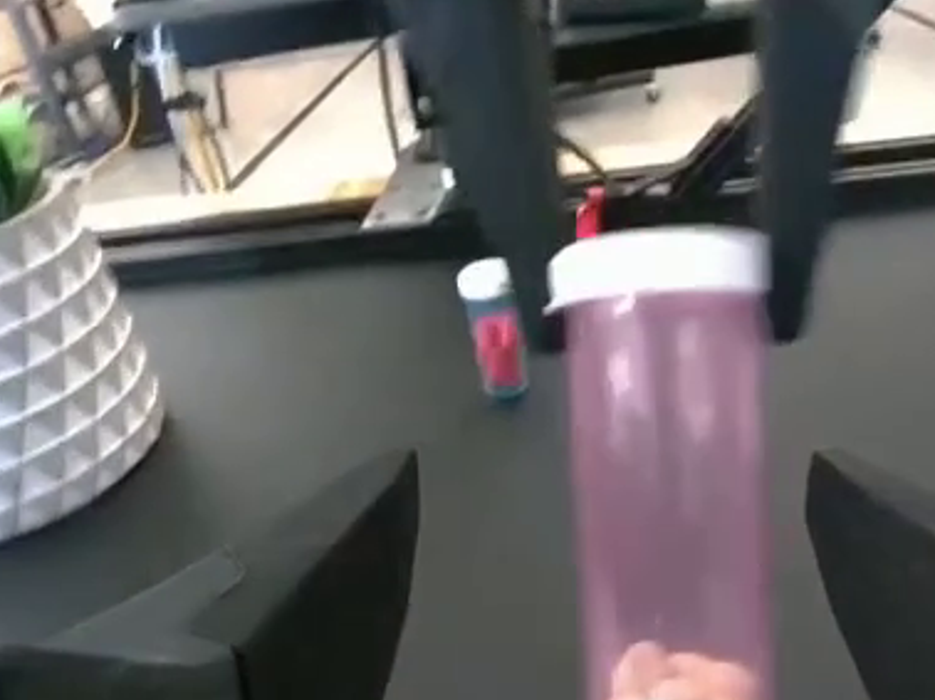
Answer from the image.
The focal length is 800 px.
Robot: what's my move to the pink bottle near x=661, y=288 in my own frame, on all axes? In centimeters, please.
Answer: Move 0.4 centimeters right, 3.0 centimeters up and 0.7 centimeters back.
